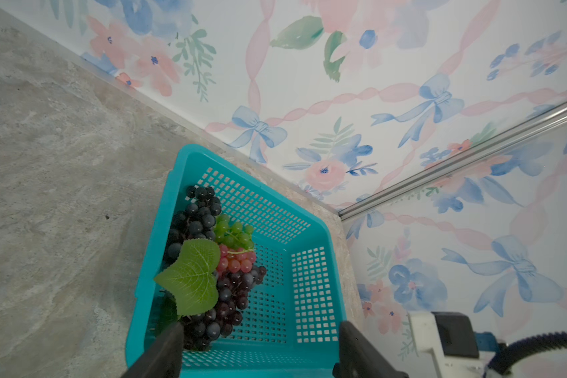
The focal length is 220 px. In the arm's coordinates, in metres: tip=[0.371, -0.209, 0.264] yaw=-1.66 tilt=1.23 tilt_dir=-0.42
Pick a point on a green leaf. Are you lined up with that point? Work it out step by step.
Green leaf: at (188, 279)
Spot straight below the gripper: (108, 359)
Error right in the picture ~ 0.026 m
Error up in the picture ~ 0.062 m
Picture right, in the arm's axes = (cos(yaw), sin(yaw)) = (cos(-1.66), sin(-1.66)) = (-0.089, -0.996)
Picture up, in the arm's axes = (-sin(yaw), cos(yaw)) = (0.996, -0.089)
Move = error right * picture right + error up * picture up = 0.026 * (-0.089, -0.996) + 0.062 * (0.996, -0.089) = (0.059, -0.031) m
Goal = tip + move = (0.371, -0.209) + (0.059, -0.031) = (0.430, -0.240) m
Length of the move = sqrt(0.059**2 + (-0.031)**2) = 0.067 m
Lined up (within 0.02 m)? 0.067 >= 0.02, so no
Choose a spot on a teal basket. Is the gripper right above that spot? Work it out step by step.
Teal basket: at (290, 301)
Spot straight below the gripper: (108, 359)
Error right in the picture ~ 0.297 m
Error up in the picture ~ 0.105 m
Picture right, in the arm's axes = (cos(yaw), sin(yaw)) = (cos(-1.66), sin(-1.66)) = (-0.089, -0.996)
Picture up, in the arm's axes = (-sin(yaw), cos(yaw)) = (0.996, -0.089)
Move = error right * picture right + error up * picture up = 0.297 * (-0.089, -0.996) + 0.105 * (0.996, -0.089) = (0.078, -0.305) m
Goal = tip + move = (0.371, -0.209) + (0.078, -0.305) = (0.449, -0.514) m
Length of the move = sqrt(0.078**2 + (-0.305)**2) = 0.315 m
Lined up (within 0.02 m)? 0.315 >= 0.02, so no
